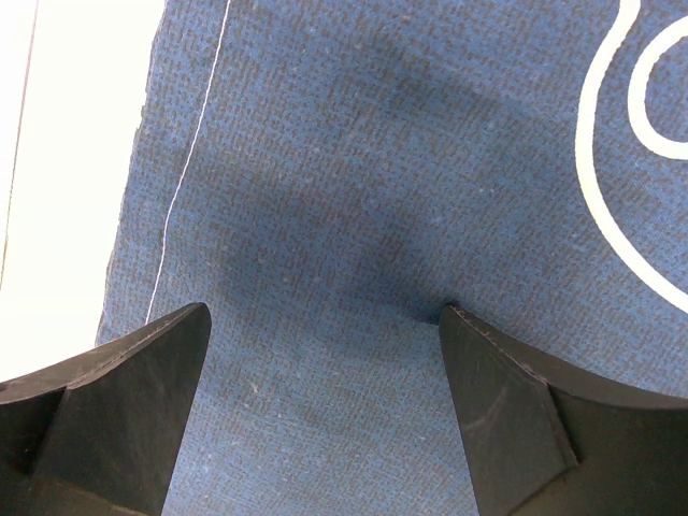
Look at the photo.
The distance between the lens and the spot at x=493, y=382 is 99 mm.
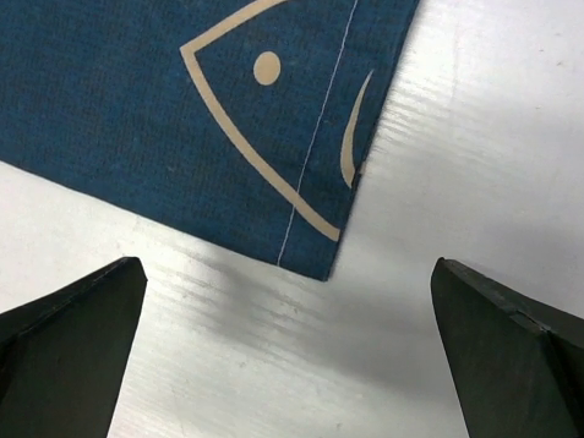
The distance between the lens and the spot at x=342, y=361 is 173 mm.
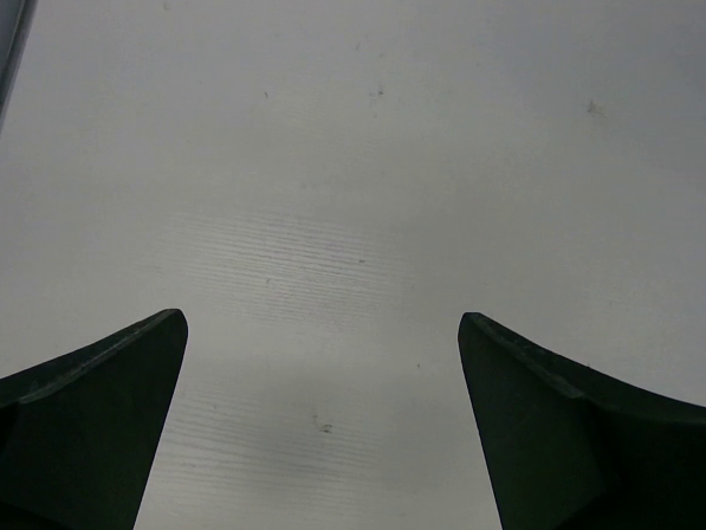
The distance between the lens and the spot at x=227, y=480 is 330 mm.
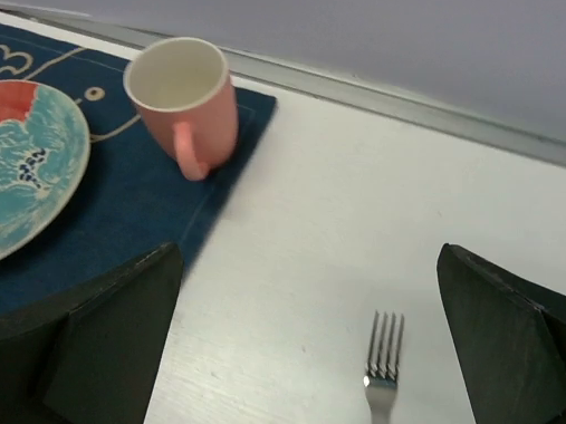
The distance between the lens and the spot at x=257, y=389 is 327 mm.
